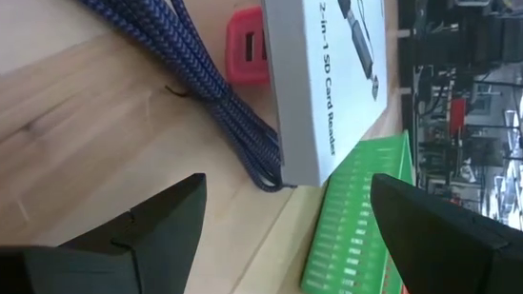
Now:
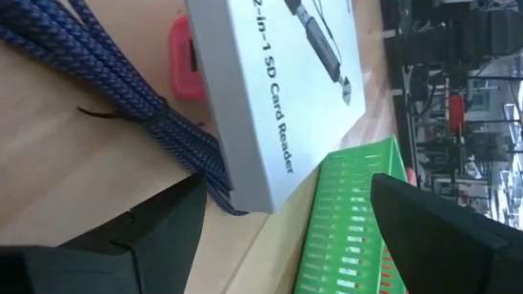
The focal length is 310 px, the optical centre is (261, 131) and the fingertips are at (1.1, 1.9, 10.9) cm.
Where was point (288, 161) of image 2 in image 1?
[332, 145]
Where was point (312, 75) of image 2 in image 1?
[353, 72]
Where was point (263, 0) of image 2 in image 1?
[326, 6]
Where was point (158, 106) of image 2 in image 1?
[225, 89]
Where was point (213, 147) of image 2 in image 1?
[262, 128]
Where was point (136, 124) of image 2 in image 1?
[202, 104]
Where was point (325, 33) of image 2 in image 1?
[364, 35]
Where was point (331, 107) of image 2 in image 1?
[363, 101]
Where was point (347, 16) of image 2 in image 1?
[380, 19]
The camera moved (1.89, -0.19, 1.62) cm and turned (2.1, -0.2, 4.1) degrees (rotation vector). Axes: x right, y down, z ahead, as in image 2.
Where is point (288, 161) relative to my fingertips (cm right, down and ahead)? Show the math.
Same point in image 1: (332, 145)
Lens distortion: small
With the camera's turn undone = (332, 145) rotated by (-2.1, 0.2, -4.1) degrees = (335, 151)
Disparity in x = 335 - 288 = 47 px
Pixels from centre = 335 - 261 = 74 px
Depth = (focal length × move right - pixels from centre × move ahead) / disparity = (310 × 1.89 - 74 × 1.62) / 47 = (585.9 - 119.88) / 47 = 466.02 / 47 = 9.9 cm
Right of the camera = (x - centre x) × depth / focal length = (288 - 261) × 9.9 / 310 = 0.9 cm
Down from the camera = (y - centre y) × depth / focal length = (161 - 131) × 9.9 / 310 = 1.0 cm
Offset = (right, down, depth) - fingertips = (0.9, 1.0, 9.9) - (1.1, 1.9, 10.9) = (-0.2, -0.9, -1.0) cm
Is that point where the fingertips would close? maybe
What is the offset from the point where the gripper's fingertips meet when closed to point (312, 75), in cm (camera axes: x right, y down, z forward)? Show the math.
Same point in image 1: (353, 72)
Lens distortion: small
With the camera's turn undone = (353, 72) rotated by (-2.1, 0.2, -4.1) degrees = (350, 77)
Disparity in x = 350 - 312 = 38 px
Pixels from centre = 350 - 261 = 89 px
Depth = (focal length × move right - pixels from centre × move ahead) / disparity = (310 × 1.89 - 89 × 1.62) / 38 = (585.9 - 144.18) / 38 = 441.72 / 38 = 11.6 cm
Right of the camera = (x - centre x) × depth / focal length = (312 - 261) × 11.6 / 310 = 1.9 cm
Down from the camera = (y - centre y) × depth / focal length = (75 - 131) × 11.6 / 310 = -2.1 cm
Offset = (right, down, depth) - fingertips = (1.9, -2.1, 11.6) - (1.1, 1.9, 10.9) = (0.8, -4.0, 0.7) cm
Is that point where the fingertips would close? no
